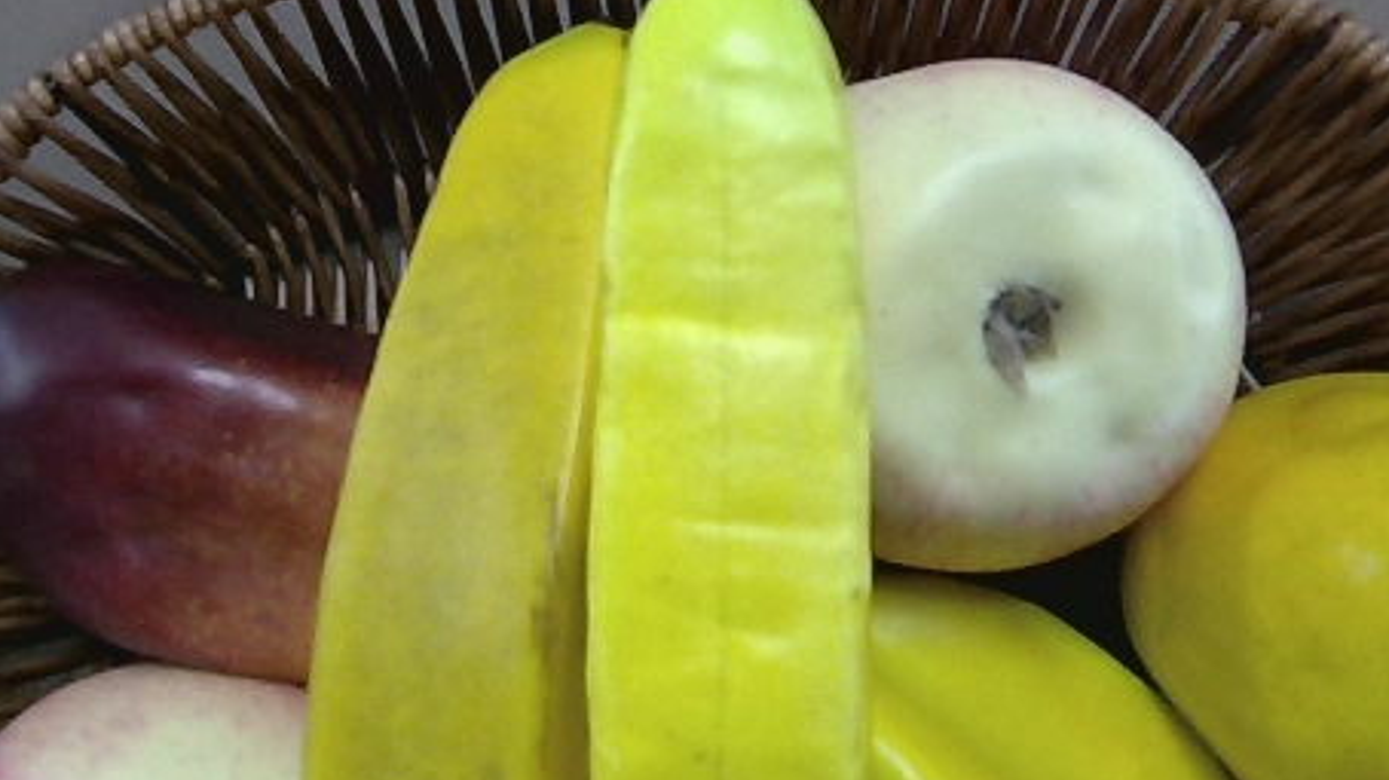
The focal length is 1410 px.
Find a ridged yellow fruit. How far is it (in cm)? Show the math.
Position in the image: (729, 469)
Edges: (595, 455), (867, 455)
Apparent size = 867 - 595 = 272 px
Physical size ~ 3.2 cm
Depth = focal length * physical size / apparent size = 1410 * 3.2 / 272 = 16.6 cm
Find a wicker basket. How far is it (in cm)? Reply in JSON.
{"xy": [249, 136], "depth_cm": 25.7}
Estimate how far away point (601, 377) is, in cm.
17.3
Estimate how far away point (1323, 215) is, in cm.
24.2
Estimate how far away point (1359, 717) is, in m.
0.187
